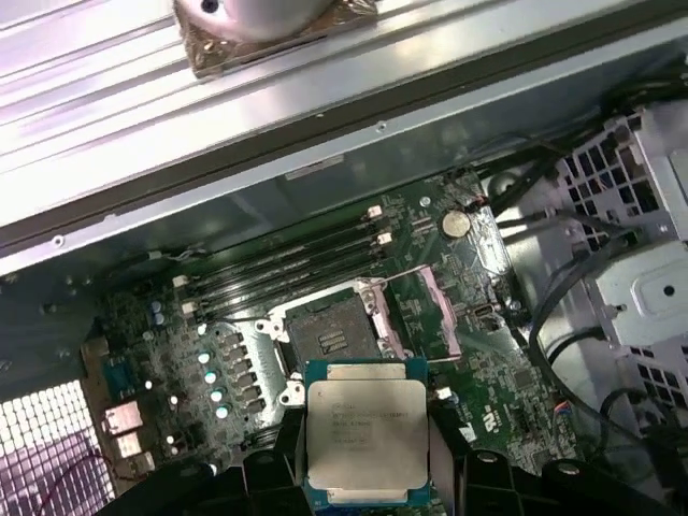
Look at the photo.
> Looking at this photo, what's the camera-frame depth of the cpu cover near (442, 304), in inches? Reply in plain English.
In camera coordinates, the cpu cover near (442, 304) has a depth of 12.3in.
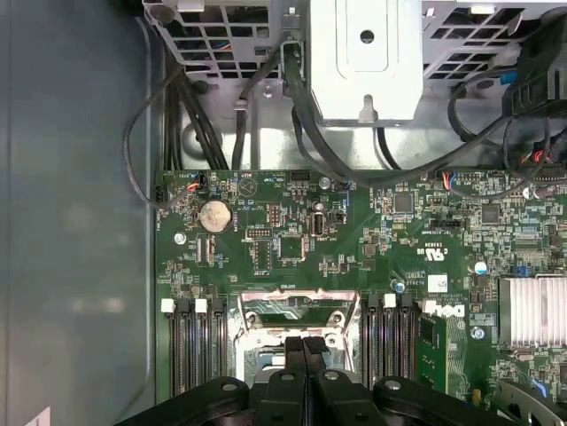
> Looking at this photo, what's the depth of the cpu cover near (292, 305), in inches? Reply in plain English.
In camera coordinates, the cpu cover near (292, 305) has a depth of 9.0in.
